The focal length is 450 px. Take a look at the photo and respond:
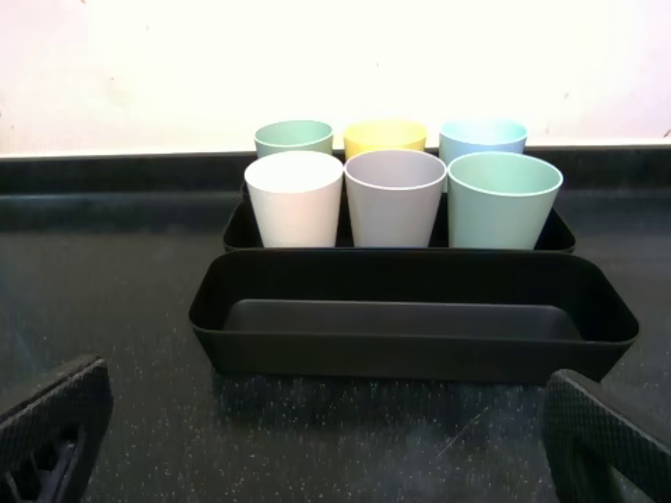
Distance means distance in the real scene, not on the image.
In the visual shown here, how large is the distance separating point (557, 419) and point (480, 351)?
0.17 m

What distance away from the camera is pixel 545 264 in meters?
0.32

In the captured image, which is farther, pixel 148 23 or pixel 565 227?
pixel 148 23

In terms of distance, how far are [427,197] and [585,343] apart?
15.0 centimetres

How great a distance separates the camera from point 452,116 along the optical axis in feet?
1.63

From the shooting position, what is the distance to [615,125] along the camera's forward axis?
19.87 inches

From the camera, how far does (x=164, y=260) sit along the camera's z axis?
41.1 cm

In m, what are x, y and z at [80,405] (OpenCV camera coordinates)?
(-0.049, 0.029, 0.082)

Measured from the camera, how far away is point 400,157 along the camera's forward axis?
40.8cm

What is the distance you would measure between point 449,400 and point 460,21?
35.9 centimetres

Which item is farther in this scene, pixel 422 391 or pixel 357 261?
pixel 357 261

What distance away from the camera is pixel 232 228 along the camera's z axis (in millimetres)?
382

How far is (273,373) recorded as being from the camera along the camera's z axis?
0.949 ft

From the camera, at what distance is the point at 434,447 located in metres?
0.25

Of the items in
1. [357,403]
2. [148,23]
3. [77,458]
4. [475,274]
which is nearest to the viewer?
[77,458]

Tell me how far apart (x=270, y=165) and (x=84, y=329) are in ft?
0.66

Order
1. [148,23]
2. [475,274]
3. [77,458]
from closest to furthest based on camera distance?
[77,458] → [475,274] → [148,23]

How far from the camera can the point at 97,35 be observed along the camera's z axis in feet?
1.51

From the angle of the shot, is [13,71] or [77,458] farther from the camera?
[13,71]

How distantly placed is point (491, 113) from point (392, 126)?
10.7cm

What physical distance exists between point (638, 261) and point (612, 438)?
36.1 cm

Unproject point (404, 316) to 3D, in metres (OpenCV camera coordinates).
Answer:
(0.050, 0.048, 0.338)

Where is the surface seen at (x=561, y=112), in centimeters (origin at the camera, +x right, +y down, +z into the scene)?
(23.8, -14.8, 49.7)
